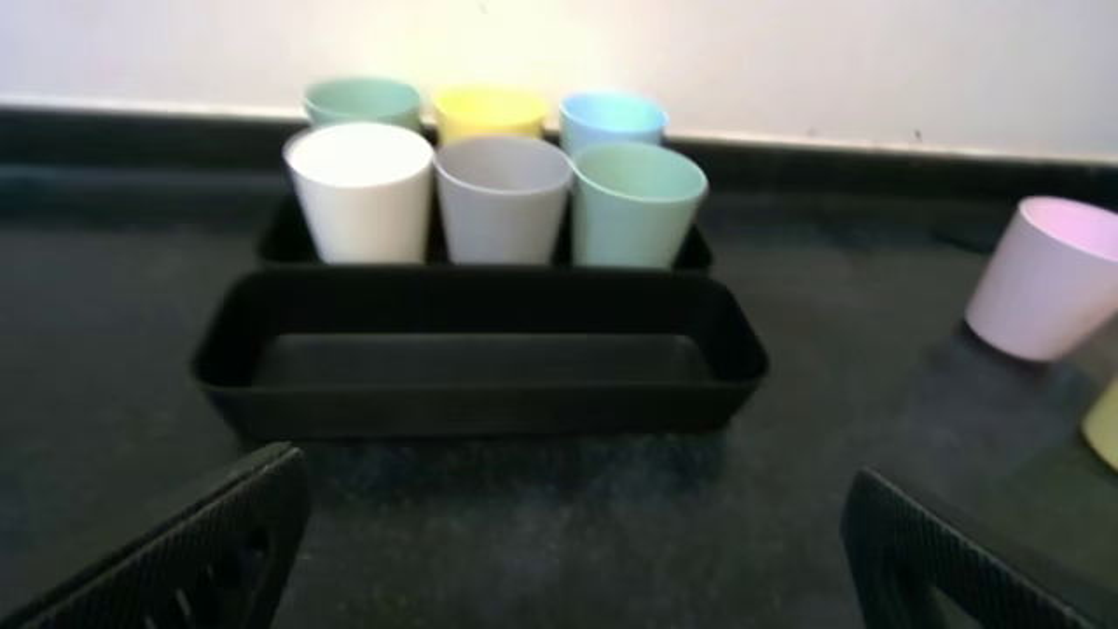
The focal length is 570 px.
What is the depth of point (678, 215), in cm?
32.0
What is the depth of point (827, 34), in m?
0.45
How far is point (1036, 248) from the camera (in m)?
0.34
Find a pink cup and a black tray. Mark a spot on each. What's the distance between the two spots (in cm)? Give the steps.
Pink cup: at (1045, 294), depth ≈ 34.5 cm
Black tray: at (351, 352), depth ≈ 31.1 cm
Gap in the image plane ≈ 41.5 cm
Depth gap = 34.5 - 31.1 = 3.4 cm
Total distance = √(gap in the image plane² + depth gap²) = √(41.5² + 3.4²) = 41.6 cm
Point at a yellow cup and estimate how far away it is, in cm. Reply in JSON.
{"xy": [514, 103], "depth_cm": 43.5}
